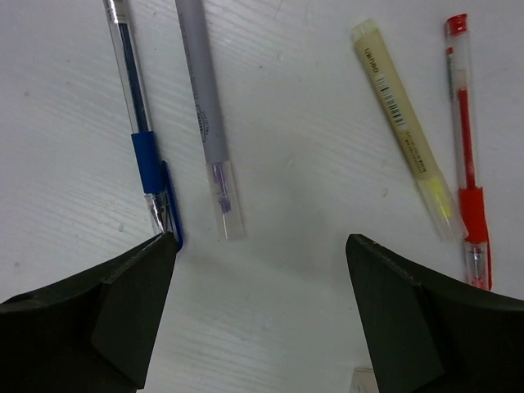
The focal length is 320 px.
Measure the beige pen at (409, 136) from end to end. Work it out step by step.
Actual span ~ 12.0 cm
Edge pixels: (360, 24), (455, 239)
Span in pixels = sqrt((455 - 360)**2 + (239 - 24)**2) = 235 px
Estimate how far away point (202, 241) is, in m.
0.170
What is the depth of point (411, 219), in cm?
17.2
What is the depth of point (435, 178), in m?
0.159
